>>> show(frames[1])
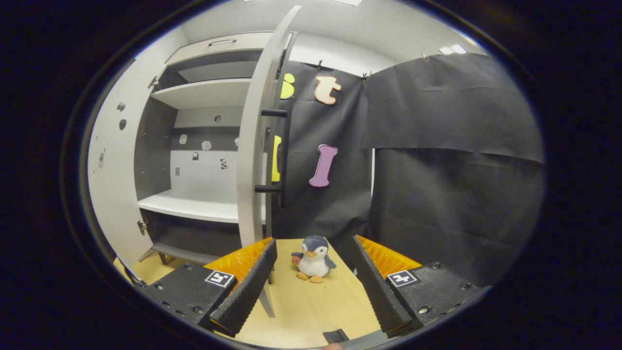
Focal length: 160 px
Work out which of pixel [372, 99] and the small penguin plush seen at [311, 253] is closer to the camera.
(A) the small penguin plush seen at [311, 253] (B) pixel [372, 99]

A

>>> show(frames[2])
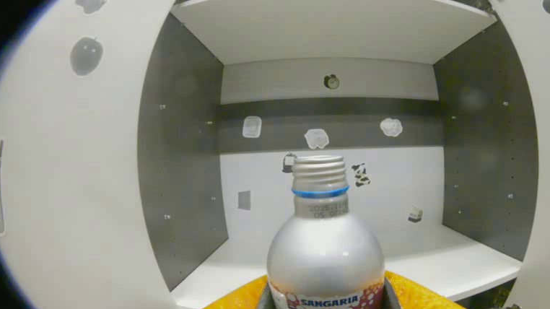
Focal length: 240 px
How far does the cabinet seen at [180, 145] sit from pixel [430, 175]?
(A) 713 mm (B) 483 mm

B

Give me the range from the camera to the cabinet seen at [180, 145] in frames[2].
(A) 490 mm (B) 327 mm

B

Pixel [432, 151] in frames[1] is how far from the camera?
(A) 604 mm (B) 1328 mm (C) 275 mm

A

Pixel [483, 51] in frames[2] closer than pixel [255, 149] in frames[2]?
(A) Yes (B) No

A

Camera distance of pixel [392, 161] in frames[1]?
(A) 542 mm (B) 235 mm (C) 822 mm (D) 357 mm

C

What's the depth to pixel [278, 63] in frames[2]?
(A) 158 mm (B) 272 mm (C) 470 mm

C

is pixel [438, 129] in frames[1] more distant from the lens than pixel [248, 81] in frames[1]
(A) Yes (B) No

A

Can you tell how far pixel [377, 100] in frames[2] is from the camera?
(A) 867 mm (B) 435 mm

B

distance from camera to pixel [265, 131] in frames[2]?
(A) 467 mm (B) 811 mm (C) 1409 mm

A

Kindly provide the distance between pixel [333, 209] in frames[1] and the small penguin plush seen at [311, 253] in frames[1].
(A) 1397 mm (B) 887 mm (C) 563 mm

C

